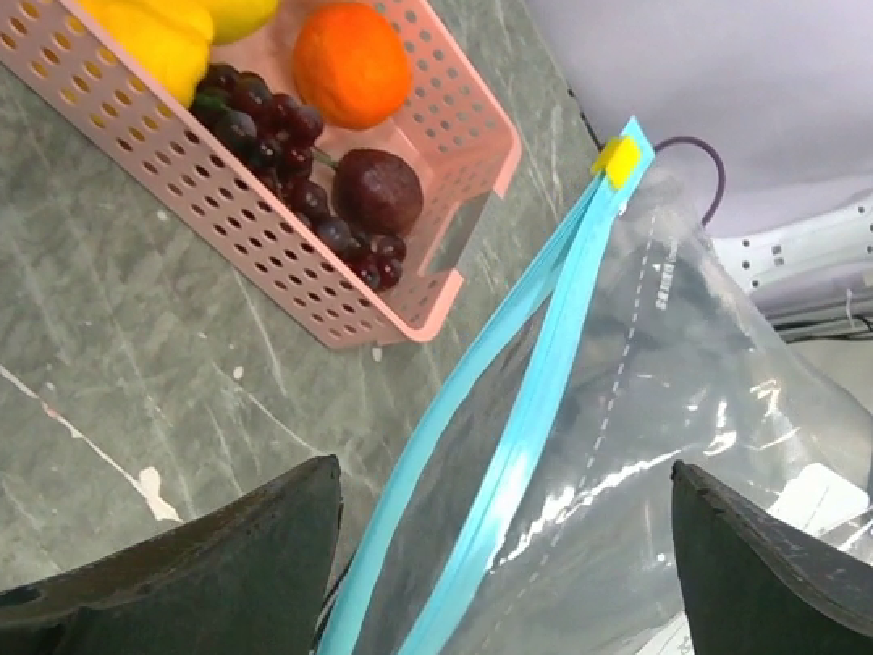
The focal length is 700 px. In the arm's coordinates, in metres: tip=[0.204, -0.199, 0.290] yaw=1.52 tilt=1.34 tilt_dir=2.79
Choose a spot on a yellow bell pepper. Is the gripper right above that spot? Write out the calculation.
Yellow bell pepper: pixel (173, 41)
Going straight down, the gripper lands at: (49, 543)
Offset right in the image ≈ -0.018 m (measured parallel to the ground, though from here the point appears right of the landing spot)
Offset up in the image ≈ 0.226 m
Image right, in the arm's axes = (cos(yaw), sin(yaw)) = (cos(1.52), sin(1.52)) = (0.051, 0.999)
Image up, in the arm's axes = (-sin(yaw), cos(yaw)) = (-0.999, 0.051)
Move = offset right · image right + offset up · image up = -0.018 · (0.051, 0.999) + 0.226 · (-0.999, 0.051) = (-0.227, -0.006) m
Goal = tip + move = (0.204, -0.199) + (-0.227, -0.006) = (-0.023, -0.205) m
Distance to move = √((-0.227)² + (-0.006)²) = 0.227 m
Lined up (within 0.02 m)? 0.227 ≥ 0.02, so no
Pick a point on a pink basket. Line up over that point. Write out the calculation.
Pink basket: pixel (450, 133)
Going straight down, the gripper lands at: (49, 543)
Offset right in the image ≈ 0.189 m
Offset up in the image ≈ 0.316 m
Image right, in the arm's axes = (cos(yaw), sin(yaw)) = (cos(1.52), sin(1.52)) = (0.051, 0.999)
Image up, in the arm's axes = (-sin(yaw), cos(yaw)) = (-0.999, 0.051)
Move = offset right · image right + offset up · image up = 0.189 · (0.051, 0.999) + 0.316 · (-0.999, 0.051) = (-0.306, 0.205) m
Goal = tip + move = (0.204, -0.199) + (-0.306, 0.205) = (-0.102, 0.006) m
Distance to move = √((-0.306)² + 0.205²) = 0.368 m
Lined up before moving (within 0.02 m)? 0.368 ≥ 0.02, so no
